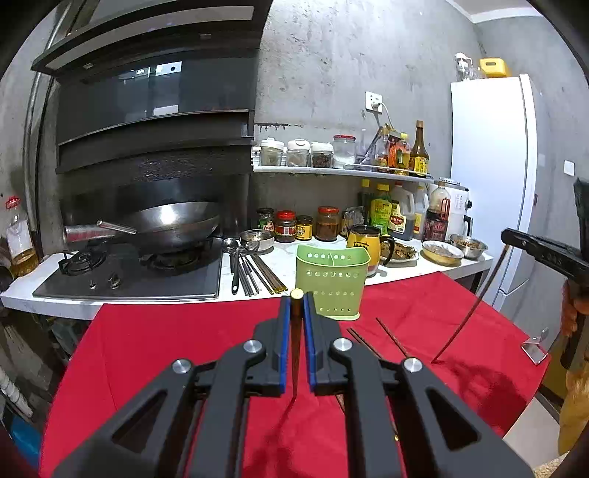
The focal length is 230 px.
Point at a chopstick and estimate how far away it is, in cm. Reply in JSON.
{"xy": [379, 321], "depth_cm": 43.5}
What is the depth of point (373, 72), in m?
0.754
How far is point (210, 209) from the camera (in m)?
0.733
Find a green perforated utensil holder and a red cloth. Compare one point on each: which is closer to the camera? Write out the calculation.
Green perforated utensil holder: at (334, 274), depth ≈ 41.0 cm
Red cloth: at (297, 438), depth ≈ 20.9 cm
Comparison: 20.9 < 41.0
Closer to the camera: red cloth
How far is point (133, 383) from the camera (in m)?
0.243
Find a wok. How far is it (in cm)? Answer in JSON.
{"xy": [170, 231], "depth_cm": 48.8}
